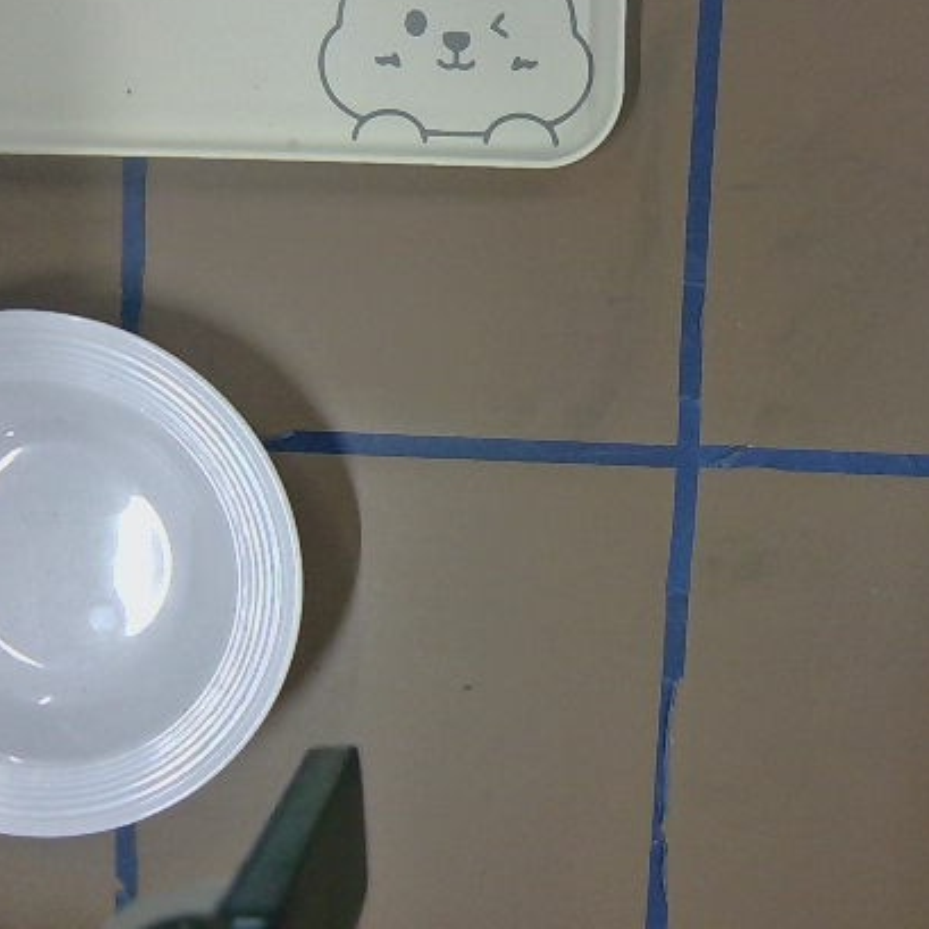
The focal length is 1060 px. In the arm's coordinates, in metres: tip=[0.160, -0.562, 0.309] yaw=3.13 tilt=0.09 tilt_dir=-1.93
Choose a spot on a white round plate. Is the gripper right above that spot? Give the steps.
White round plate: pixel (62, 580)
Spot straight below the gripper: (609, 492)
Error right in the image ≈ -0.242 m
Error up in the image ≈ -0.031 m
Image right, in the arm's axes = (cos(yaw), sin(yaw)) = (cos(3.13), sin(3.13)) = (-1.000, 0.012)
Image up, in the arm's axes = (-sin(yaw), cos(yaw)) = (-0.012, -1.000)
Move = error right × image right + error up × image up = -0.242 × (-1.000, 0.012) + (-0.031) × (-0.012, -1.000) = (0.242, 0.028) m
New position = tip + move = (0.160, -0.562) + (0.242, 0.028) = (0.402, -0.534) m
Distance to move = √(0.242² + 0.028²) = 0.244 m
Lined up (within 0.02 m)? 0.244 ≥ 0.02, so no
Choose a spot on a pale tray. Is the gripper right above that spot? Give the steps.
Pale tray: pixel (144, 23)
Spot straight below the gripper: (609, 492)
Error right in the image ≈ -0.191 m
Error up in the image ≈ 0.207 m
Image right, in the arm's axes = (cos(yaw), sin(yaw)) = (cos(3.13), sin(3.13)) = (-1.000, 0.012)
Image up, in the arm's axes = (-sin(yaw), cos(yaw)) = (-0.012, -1.000)
Move = error right × image right + error up × image up = -0.191 × (-1.000, 0.012) + 0.207 × (-0.012, -1.000) = (0.189, -0.209) m
New position = tip + move = (0.160, -0.562) + (0.189, -0.209) = (0.349, -0.771) m
Distance to move = √(0.189² + (-0.209)²) = 0.282 m
Lined up (within 0.02 m)? 0.282 ≥ 0.02, so no
